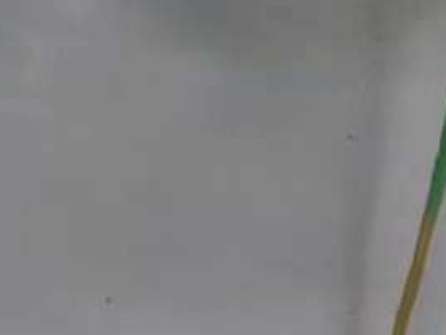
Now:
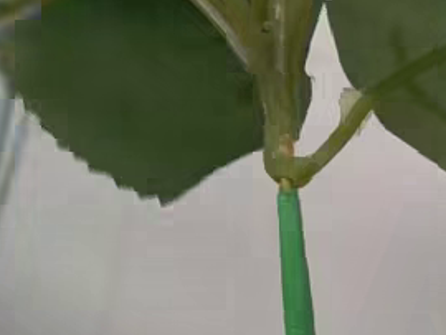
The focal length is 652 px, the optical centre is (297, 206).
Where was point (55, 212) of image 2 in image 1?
out of view
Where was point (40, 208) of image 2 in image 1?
out of view
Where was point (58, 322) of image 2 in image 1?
out of view
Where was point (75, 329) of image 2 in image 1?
out of view
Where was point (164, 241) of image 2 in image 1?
out of view
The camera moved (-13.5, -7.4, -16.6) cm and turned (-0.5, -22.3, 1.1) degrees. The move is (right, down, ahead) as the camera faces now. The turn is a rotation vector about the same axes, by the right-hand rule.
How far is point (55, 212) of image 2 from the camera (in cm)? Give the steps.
In image 1: out of view, so can't triangulate
Depth by eye ≈ 40.8 cm
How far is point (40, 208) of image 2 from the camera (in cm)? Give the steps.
In image 1: out of view, so can't triangulate
Depth by eye ≈ 41.1 cm
